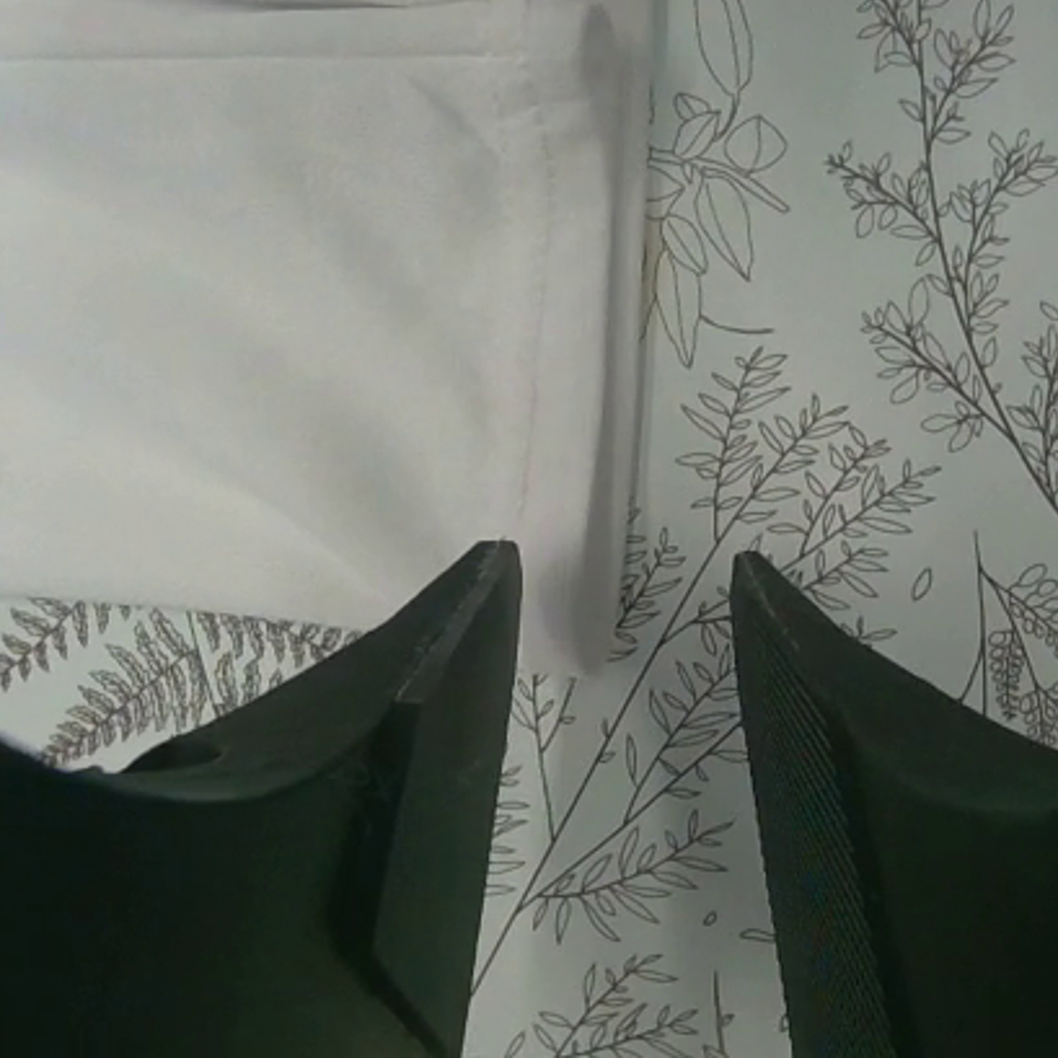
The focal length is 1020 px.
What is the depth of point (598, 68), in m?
0.16
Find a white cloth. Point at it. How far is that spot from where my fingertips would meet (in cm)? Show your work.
Where the fingertips would meet: pixel (616, 569), depth ≈ 14.9 cm
White cloth: pixel (213, 314), depth ≈ 18.1 cm
Forward = object depth − fingertip depth = 18.1 − 14.9 = 3.2 cm
Right of the fingertips ≈ -7.3 cm
Down from the fingertips ≈ -4.2 cm
Distance = √(forward² + right² + down²) = √(3.2² + (-7.3)² + (-4.2)²) = 9.0 cm
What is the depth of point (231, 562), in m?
0.19
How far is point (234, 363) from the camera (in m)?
0.18
